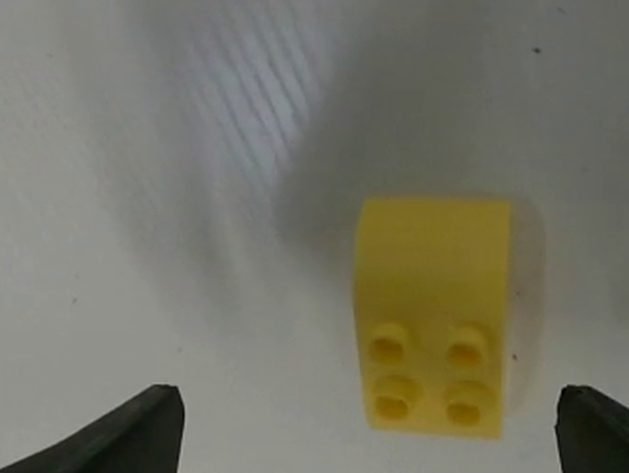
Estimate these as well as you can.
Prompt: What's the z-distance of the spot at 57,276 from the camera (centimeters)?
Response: 19.8 cm

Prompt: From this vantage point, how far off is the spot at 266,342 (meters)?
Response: 0.191 m

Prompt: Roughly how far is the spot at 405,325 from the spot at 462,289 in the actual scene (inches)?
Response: 0.6 in

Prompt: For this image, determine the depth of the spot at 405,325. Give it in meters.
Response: 0.152 m

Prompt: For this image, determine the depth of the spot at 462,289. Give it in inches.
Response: 5.8 in

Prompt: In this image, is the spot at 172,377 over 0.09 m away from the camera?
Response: yes

